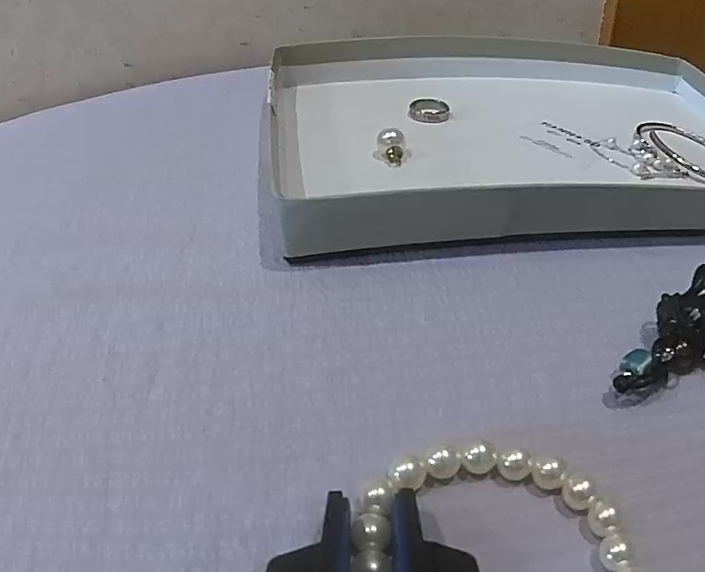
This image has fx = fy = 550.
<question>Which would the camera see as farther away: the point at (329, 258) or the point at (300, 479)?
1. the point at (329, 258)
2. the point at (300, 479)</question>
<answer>1</answer>
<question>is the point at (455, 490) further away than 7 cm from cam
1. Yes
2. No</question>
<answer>1</answer>
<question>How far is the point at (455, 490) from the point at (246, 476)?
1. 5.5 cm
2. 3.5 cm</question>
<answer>1</answer>
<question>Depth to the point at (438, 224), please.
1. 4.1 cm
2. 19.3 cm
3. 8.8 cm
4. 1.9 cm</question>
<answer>2</answer>
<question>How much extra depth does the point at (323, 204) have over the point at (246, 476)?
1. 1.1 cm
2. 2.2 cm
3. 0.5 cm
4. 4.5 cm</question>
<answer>4</answer>
